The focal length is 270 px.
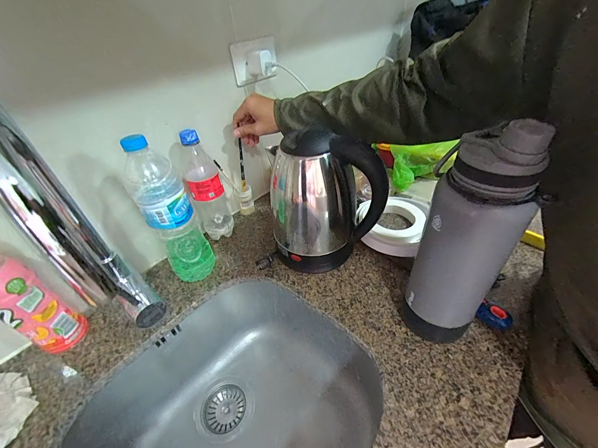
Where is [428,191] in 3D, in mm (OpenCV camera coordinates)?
(314, -80, 646)

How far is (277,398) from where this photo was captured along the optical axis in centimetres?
54.2

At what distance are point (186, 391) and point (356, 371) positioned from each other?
1.155 ft

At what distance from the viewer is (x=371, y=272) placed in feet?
1.623

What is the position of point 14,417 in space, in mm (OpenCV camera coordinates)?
(-373, 254, 350)

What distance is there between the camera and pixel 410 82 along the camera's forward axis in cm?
39.7

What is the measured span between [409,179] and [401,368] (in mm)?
422

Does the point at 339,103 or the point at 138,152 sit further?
the point at 339,103

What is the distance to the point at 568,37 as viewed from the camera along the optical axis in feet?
0.746

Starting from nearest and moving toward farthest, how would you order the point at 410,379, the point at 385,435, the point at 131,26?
1. the point at 385,435
2. the point at 410,379
3. the point at 131,26

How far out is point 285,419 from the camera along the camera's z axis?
51.3cm

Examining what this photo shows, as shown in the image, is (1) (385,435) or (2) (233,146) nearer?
(1) (385,435)

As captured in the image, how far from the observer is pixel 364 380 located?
0.521 meters

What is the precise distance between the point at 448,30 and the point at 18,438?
125.1 centimetres

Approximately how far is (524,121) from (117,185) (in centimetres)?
54.3

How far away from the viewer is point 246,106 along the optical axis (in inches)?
19.84

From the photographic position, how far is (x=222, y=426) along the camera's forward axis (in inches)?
20.62

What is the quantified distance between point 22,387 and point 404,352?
547 mm

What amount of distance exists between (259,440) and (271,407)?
0.055 metres

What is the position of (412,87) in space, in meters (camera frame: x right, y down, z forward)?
(0.170, -0.204, 0.399)

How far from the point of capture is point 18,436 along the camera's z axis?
33.8cm

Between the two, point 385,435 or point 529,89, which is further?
point 385,435

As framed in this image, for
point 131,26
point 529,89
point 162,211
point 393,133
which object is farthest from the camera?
point 131,26
